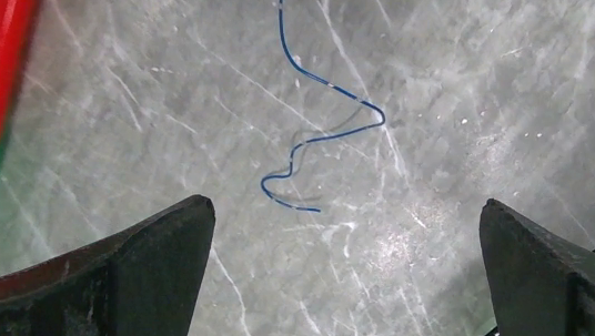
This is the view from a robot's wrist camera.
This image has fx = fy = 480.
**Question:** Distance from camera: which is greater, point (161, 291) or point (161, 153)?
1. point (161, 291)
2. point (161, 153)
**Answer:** 2. point (161, 153)

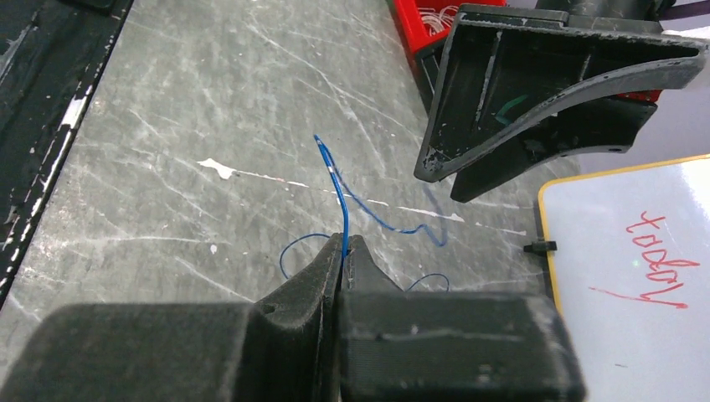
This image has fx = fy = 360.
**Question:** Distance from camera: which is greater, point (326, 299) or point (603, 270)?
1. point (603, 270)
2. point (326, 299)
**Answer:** 1. point (603, 270)

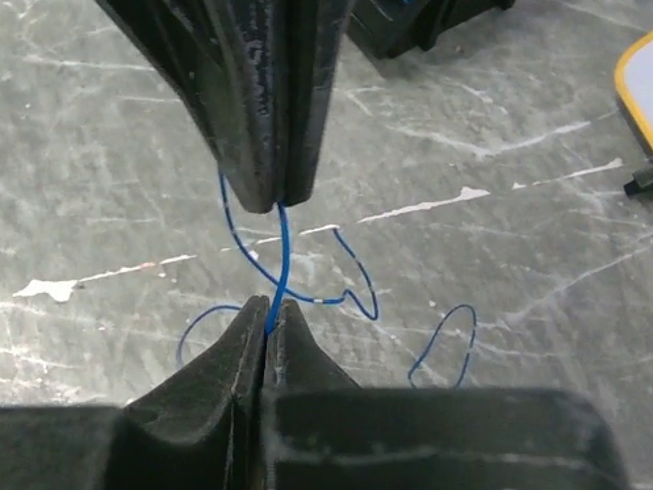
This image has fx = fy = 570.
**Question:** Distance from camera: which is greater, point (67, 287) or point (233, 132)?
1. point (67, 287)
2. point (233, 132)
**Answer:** 1. point (67, 287)

